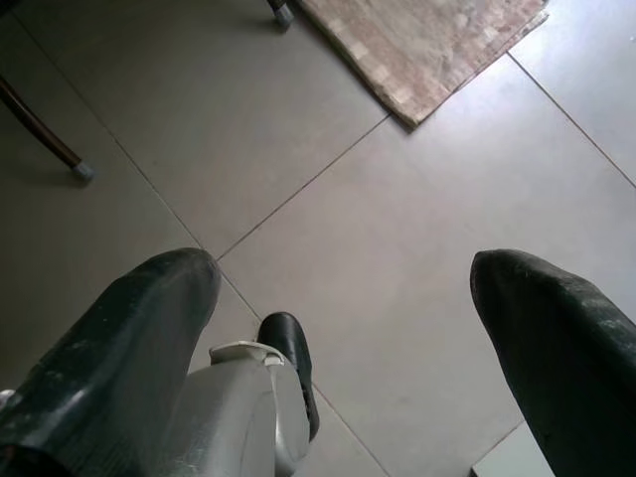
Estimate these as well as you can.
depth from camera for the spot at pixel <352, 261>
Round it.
26 in.

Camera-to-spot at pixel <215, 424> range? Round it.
6 in.

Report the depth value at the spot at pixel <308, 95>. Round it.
26 in.

